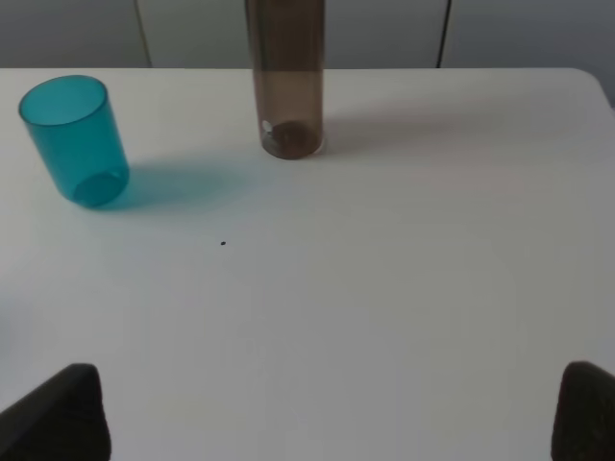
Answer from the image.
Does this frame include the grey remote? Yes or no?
no
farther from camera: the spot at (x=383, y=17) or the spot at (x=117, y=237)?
the spot at (x=383, y=17)
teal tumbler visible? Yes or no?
yes
